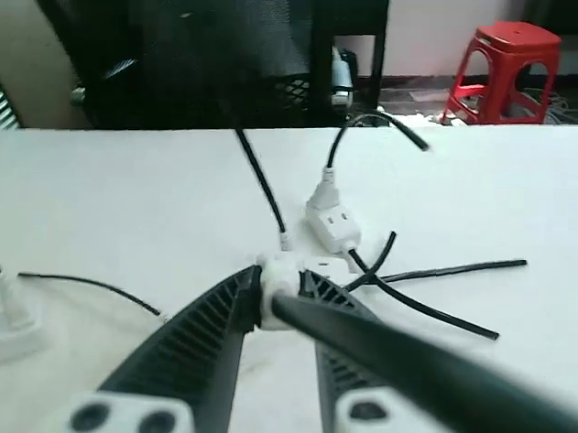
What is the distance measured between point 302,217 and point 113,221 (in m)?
0.16

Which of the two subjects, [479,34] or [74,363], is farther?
[479,34]

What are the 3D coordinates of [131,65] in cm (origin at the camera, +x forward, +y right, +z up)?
(74.0, -27.8, 26.7)

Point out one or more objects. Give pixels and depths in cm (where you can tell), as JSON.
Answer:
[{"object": "red stool", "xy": [505, 56], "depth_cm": 149.0}, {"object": "white two-prong plug", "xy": [273, 287]}]

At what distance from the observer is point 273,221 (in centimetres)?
36.2

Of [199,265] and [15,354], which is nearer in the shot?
[15,354]

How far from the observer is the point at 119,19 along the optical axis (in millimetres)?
690

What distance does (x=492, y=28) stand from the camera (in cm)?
159.5

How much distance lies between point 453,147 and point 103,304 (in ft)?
1.23

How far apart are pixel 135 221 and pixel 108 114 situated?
0.51 m

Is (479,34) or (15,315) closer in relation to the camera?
(15,315)

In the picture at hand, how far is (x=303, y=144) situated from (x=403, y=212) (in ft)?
0.48

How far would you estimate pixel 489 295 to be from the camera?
30.3cm

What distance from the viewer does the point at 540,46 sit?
145.7cm

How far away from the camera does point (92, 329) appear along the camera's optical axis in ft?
0.91

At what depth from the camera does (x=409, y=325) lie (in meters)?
0.28

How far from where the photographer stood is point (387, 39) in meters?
2.00

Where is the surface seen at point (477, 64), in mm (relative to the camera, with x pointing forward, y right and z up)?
(1902, 873, 704)
